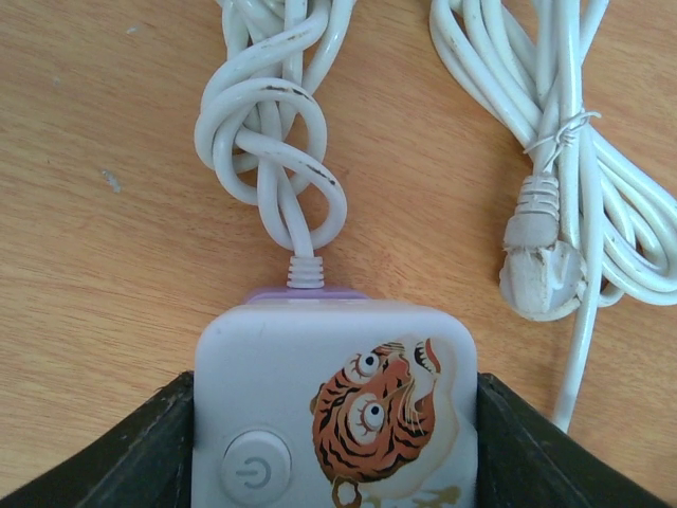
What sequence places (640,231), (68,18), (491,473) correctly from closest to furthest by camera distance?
(491,473) < (68,18) < (640,231)

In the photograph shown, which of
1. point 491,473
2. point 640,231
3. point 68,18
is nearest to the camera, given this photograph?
point 491,473

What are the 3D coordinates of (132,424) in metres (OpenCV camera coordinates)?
(-0.033, 0.028, 0.066)

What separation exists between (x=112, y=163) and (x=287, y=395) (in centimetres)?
12.7

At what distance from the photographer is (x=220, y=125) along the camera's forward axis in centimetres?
14.1

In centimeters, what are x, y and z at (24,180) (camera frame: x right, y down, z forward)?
(-11.5, -2.6, 15.2)

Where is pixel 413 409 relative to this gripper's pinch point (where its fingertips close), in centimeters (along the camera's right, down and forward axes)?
(1.4, -0.4, -1.7)

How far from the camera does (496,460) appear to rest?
6.5 cm

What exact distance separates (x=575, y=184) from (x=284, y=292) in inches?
4.96

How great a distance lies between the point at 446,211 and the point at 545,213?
0.040 metres

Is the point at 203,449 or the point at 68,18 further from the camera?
the point at 68,18

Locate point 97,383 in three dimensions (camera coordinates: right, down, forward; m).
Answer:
(-0.089, 0.050, 0.154)

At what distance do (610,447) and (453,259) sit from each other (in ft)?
0.393

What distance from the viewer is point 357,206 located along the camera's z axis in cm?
17.5

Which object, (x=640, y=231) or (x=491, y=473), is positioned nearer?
(x=491, y=473)

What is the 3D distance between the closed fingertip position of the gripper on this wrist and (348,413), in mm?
19

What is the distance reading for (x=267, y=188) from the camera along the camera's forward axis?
14.9cm

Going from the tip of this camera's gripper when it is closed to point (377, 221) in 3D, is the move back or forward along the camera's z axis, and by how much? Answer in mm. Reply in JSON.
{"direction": "forward", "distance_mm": 81}

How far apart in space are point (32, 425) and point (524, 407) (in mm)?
168

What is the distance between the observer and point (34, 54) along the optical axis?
0.154 meters

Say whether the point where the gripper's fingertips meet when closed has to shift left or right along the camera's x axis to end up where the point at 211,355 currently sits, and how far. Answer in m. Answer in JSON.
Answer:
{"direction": "left", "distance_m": 0.024}

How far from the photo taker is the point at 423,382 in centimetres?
7.9

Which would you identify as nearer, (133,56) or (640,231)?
(133,56)

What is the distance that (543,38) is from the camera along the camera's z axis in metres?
0.156

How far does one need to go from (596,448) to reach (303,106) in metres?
0.202

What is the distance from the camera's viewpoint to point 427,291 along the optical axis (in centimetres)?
18.0

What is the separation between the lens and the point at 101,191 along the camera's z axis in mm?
157
